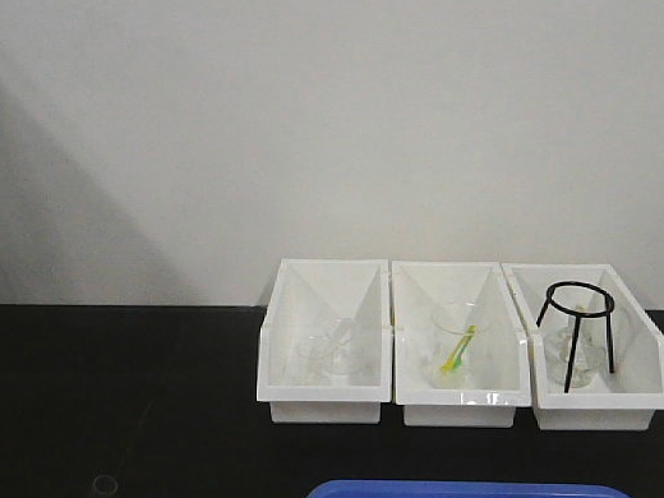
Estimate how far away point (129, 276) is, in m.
0.988
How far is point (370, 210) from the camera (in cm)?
93.7
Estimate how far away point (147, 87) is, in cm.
87.1
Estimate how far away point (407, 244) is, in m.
0.956
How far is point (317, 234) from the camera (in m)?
0.952
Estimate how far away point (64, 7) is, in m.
0.824
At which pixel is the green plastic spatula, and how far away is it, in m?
(456, 359), 0.833 m
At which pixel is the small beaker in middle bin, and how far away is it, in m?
(450, 321), 0.905 m
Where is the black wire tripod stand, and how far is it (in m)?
(548, 303), 0.894 m
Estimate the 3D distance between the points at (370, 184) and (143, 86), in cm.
34.5
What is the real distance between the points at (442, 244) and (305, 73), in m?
0.321
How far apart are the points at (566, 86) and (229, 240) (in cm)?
53.6
